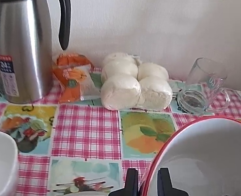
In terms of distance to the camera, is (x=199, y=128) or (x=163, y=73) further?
(x=163, y=73)

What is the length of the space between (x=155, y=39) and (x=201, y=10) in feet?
0.48

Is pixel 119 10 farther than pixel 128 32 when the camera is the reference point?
No

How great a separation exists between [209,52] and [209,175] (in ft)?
1.54

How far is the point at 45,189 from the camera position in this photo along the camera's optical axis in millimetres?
272

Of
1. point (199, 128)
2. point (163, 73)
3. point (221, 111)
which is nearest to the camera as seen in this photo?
point (199, 128)

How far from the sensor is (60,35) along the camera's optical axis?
0.33m

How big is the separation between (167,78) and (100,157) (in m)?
0.23

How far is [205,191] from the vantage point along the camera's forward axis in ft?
0.49

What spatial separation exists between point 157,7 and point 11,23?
330 mm

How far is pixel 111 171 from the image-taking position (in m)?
0.32

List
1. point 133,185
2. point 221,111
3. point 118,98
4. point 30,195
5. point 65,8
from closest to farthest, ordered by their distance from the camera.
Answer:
point 133,185 < point 30,195 < point 65,8 < point 118,98 < point 221,111

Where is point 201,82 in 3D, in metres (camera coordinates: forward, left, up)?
(0.401, -0.169, 0.036)

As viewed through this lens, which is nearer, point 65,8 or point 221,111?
point 65,8

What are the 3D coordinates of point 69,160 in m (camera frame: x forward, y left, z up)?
(0.317, 0.086, -0.101)

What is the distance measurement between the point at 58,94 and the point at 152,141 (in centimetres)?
22.4

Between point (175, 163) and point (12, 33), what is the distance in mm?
326

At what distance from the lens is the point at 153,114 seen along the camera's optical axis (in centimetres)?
42.6

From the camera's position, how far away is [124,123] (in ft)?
1.29

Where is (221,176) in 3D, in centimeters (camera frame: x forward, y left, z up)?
(15.0, -8.8, -6.8)

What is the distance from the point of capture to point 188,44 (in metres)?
0.52

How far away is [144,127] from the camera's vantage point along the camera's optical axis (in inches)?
15.44

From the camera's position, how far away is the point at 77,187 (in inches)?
11.20
